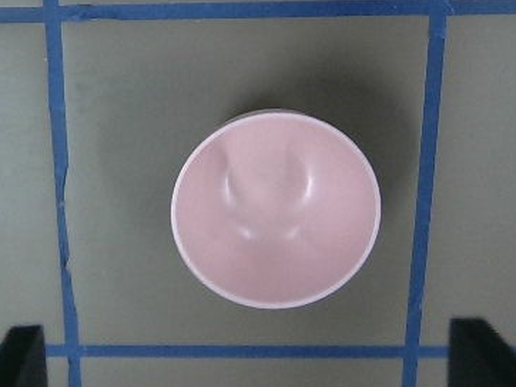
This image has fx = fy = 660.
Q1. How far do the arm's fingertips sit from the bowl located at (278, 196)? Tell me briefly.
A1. Close to 0.269 m.

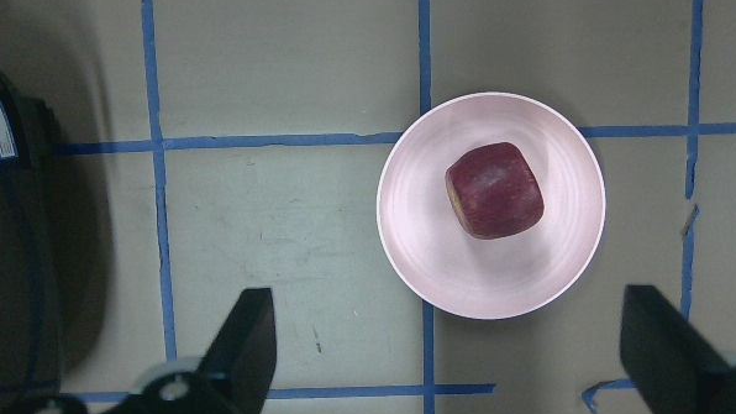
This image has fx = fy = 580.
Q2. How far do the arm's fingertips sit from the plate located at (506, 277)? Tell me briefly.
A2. Close to 0.377 m.

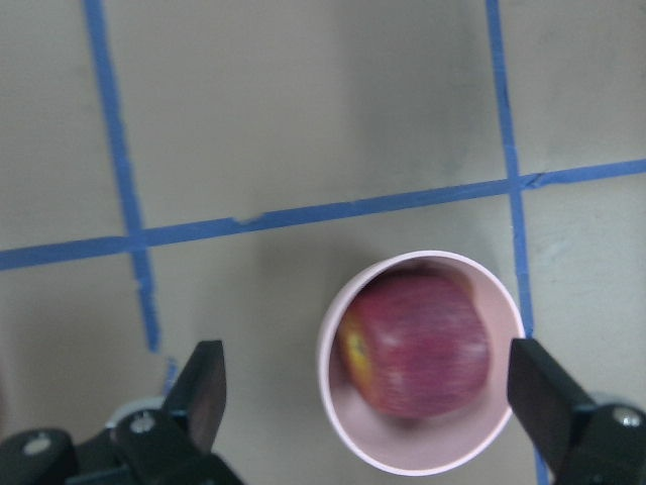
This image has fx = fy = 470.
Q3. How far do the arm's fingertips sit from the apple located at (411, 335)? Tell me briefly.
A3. Close to 0.083 m.

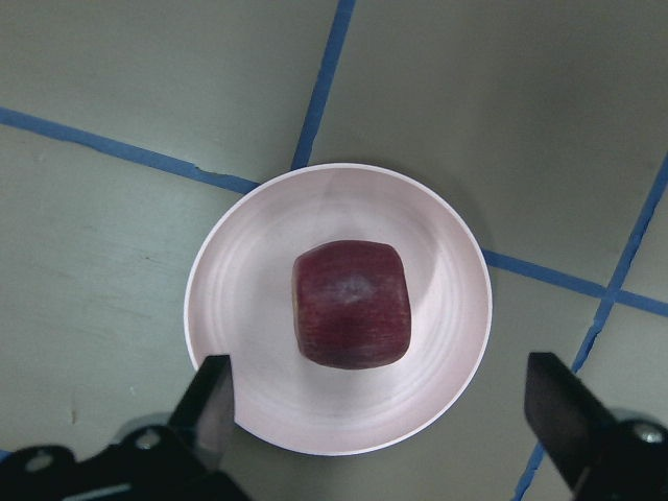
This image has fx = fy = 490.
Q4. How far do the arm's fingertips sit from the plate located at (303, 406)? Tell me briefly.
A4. Close to 0.202 m.

